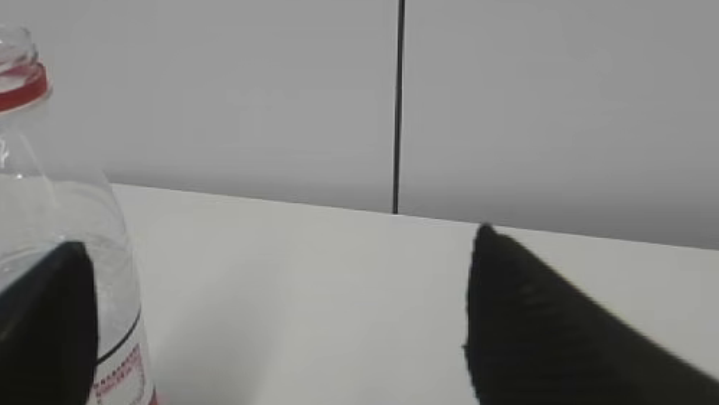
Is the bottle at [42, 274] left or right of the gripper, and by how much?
left: 3.5 cm
